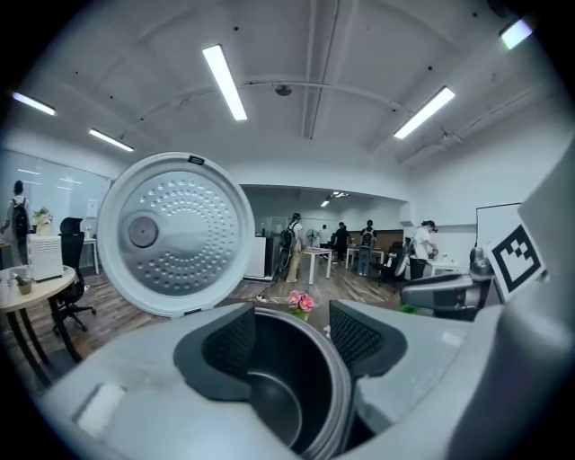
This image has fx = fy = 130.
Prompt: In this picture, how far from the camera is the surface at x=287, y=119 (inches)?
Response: Somewhere near 92.3 inches.

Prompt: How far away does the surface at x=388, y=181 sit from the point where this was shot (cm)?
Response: The surface at x=388, y=181 sits about 272.1 centimeters away.

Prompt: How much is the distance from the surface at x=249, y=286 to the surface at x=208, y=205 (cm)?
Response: roughly 255.6 centimeters

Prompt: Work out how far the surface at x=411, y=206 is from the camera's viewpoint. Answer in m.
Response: It's roughly 2.676 meters from the lens.

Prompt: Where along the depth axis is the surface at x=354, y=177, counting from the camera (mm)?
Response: I'd say 2741 millimeters.

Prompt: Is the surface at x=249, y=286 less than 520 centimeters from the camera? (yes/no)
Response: yes

